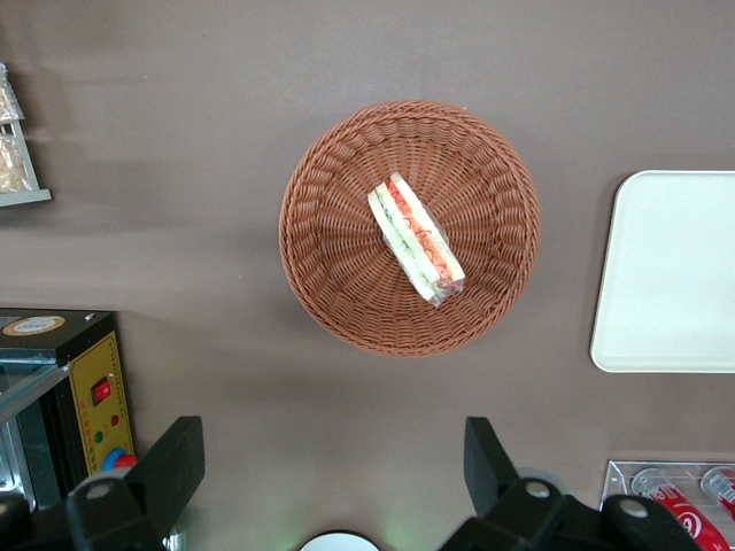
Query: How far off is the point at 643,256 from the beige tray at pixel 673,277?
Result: 5.1cm
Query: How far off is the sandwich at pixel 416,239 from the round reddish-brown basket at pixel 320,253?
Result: 14.2cm
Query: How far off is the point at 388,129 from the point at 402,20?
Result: 12.1cm
